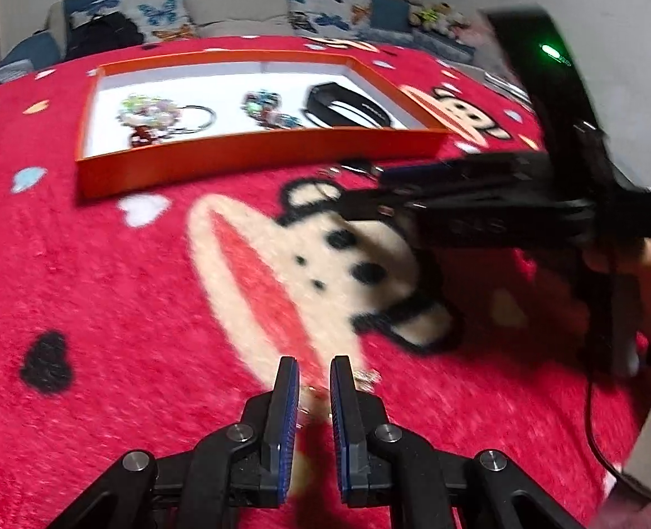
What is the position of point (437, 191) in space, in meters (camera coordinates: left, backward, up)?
(-0.050, -0.147, 0.033)

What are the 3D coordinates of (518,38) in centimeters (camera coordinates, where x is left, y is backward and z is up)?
(-8.0, -10.1, 9.3)

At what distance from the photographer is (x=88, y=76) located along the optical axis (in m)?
0.311

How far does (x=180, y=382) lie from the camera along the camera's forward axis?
130 millimetres

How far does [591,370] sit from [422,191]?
18.3cm

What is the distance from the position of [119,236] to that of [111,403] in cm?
9.8

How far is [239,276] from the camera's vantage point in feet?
0.564

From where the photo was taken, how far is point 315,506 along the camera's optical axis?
109 mm

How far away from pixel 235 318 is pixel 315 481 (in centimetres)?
8.2

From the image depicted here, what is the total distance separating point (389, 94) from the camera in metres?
0.342

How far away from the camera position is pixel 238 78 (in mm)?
332

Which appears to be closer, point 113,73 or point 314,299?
point 314,299

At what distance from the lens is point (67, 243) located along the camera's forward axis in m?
0.159

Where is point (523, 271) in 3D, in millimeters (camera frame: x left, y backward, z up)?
(-149, -227, -4)

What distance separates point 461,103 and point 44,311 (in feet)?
1.785

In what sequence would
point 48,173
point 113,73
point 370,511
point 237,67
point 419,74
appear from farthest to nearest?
1. point 419,74
2. point 237,67
3. point 113,73
4. point 48,173
5. point 370,511

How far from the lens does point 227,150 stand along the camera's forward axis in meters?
0.210

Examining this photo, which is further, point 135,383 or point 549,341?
point 549,341

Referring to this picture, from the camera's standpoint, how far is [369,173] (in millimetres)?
261

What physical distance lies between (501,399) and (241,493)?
0.148m

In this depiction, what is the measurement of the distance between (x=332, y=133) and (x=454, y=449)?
0.710 feet

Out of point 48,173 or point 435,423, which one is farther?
point 48,173

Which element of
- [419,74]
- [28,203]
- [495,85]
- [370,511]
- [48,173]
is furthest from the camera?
[495,85]
